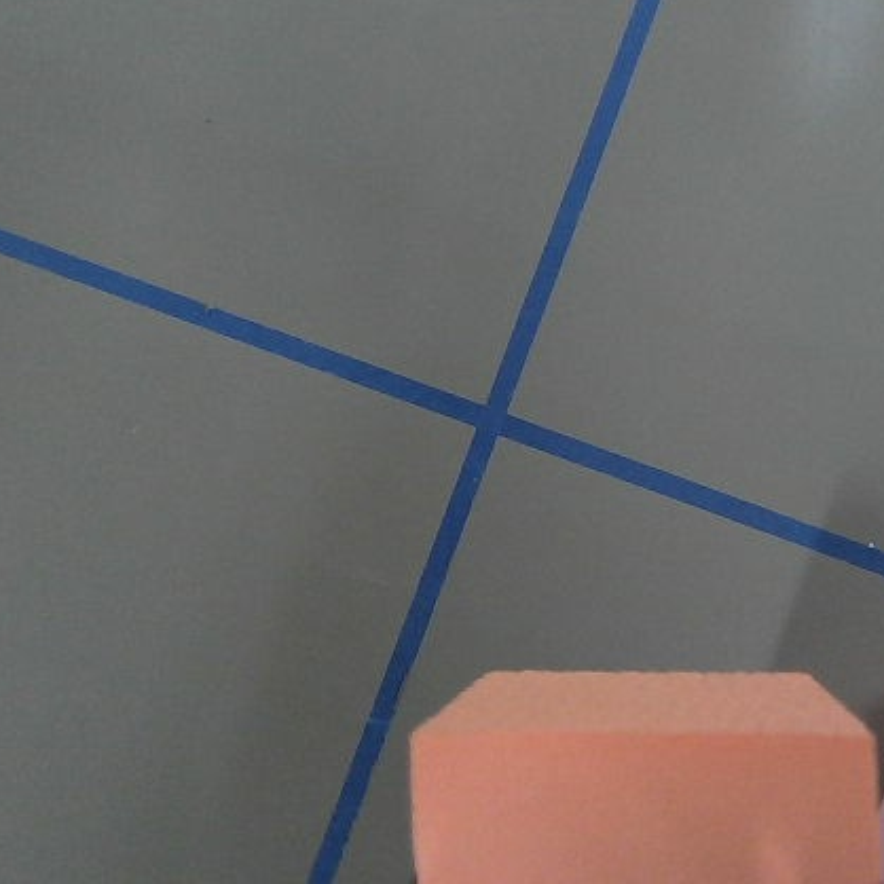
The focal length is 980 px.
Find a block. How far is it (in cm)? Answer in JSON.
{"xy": [548, 777], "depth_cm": 10.7}
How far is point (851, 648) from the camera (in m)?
0.432
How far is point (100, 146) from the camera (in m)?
0.434
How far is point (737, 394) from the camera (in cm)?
43.9
